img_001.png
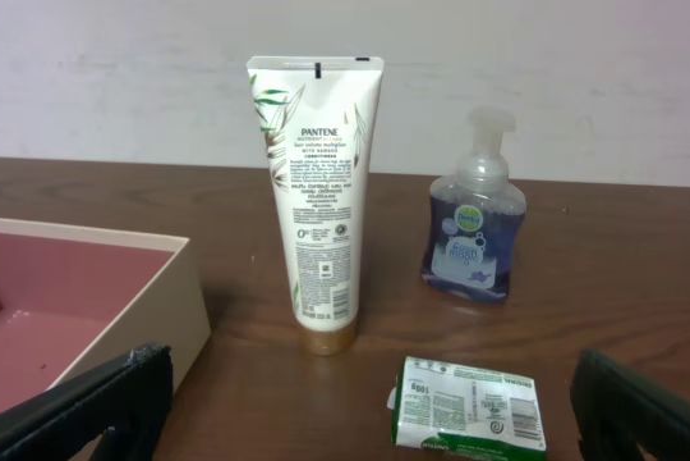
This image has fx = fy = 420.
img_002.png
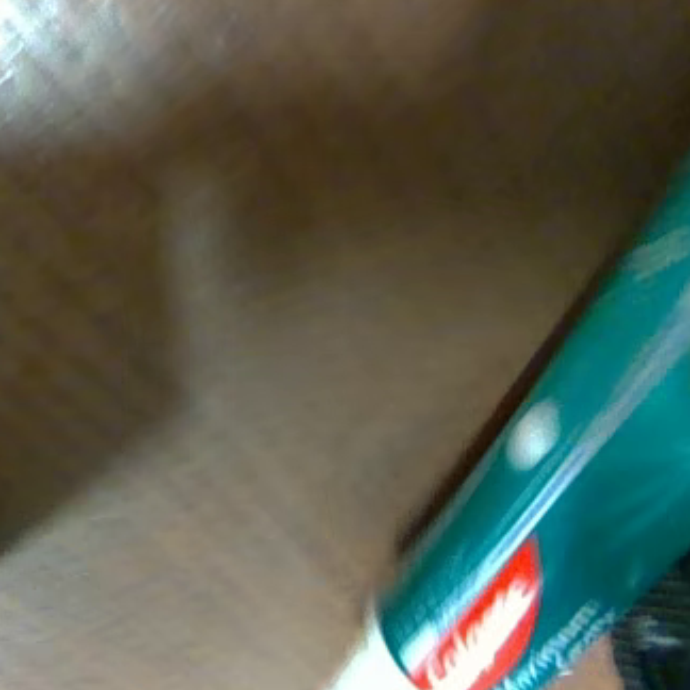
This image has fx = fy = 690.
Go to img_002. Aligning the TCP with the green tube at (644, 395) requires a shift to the right.
